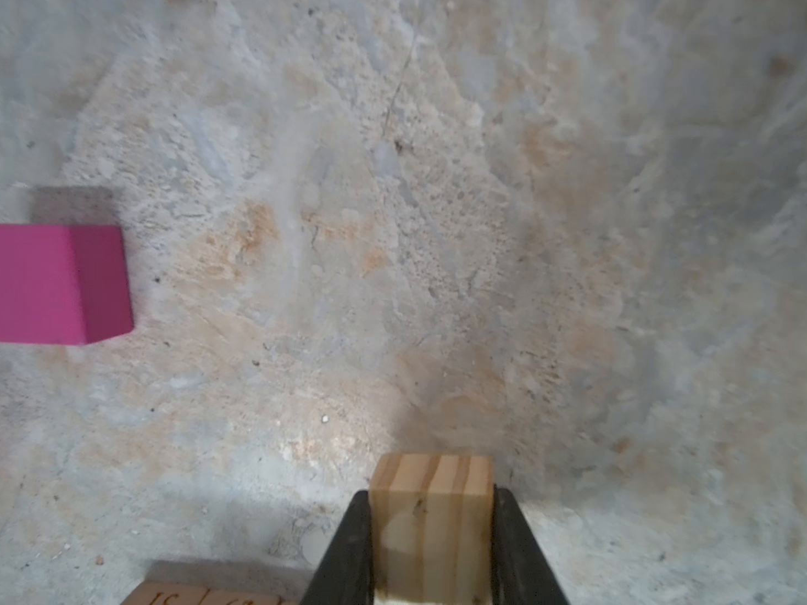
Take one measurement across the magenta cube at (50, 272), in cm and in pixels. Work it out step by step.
Real size: about 2.9 cm
Edge pixels: (50, 343), (51, 225)
Apparent size = sqrt((51 - 50)^2 + (343 - 225)^2) = 118 px
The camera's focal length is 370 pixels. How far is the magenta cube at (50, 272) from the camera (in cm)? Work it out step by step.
Depth = focal length * real size / apparent size = 370 * 2.9 / 118 = 9.1 cm
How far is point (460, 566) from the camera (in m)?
0.08
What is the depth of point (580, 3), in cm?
8.7
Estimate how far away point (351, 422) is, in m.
0.11
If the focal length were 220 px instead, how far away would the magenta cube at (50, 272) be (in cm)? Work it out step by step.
Depth = focal length * real size / apparent size = 220 * 2.9 / 118 = 5.4 cm
